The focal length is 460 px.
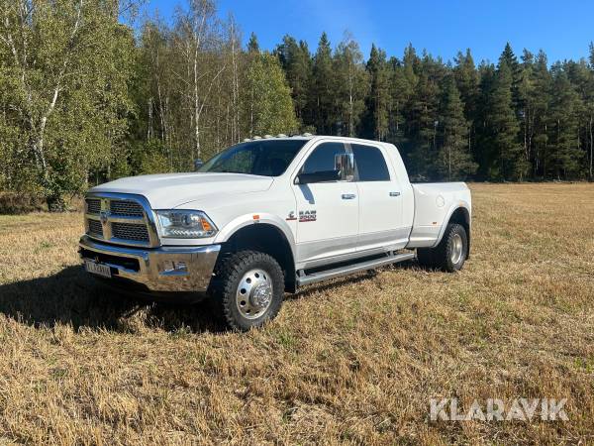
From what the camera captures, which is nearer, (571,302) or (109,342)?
(109,342)

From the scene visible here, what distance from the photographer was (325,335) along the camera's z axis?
14.5 ft

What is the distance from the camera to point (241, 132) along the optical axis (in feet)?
116

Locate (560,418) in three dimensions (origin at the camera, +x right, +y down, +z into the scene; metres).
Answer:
(1.66, 1.23, 2.89)

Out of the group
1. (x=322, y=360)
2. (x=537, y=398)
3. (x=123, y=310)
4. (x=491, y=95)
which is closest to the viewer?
(x=537, y=398)

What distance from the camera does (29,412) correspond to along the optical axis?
9.73ft

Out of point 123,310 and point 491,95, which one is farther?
point 491,95

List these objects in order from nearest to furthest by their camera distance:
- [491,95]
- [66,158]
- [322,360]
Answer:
[322,360] → [66,158] → [491,95]

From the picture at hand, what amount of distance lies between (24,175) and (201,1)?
14.8 m

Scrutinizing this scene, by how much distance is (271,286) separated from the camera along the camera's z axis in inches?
181

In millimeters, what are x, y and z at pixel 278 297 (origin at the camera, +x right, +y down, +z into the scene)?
(-186, 759, 4672)

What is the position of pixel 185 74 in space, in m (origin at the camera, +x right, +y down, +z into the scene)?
(-6.93, -9.20, 28.59)

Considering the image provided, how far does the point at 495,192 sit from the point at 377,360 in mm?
37863

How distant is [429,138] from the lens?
220 feet

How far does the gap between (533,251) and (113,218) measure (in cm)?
783

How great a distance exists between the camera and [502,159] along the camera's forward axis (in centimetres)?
6200

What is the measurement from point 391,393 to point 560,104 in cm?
6893

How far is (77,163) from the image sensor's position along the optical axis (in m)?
18.4

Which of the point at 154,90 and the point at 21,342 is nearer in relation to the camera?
the point at 21,342

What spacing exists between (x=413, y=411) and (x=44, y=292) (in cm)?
476

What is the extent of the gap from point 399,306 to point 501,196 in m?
29.0

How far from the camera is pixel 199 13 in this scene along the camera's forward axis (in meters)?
26.7

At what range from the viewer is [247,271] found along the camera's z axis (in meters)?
4.36
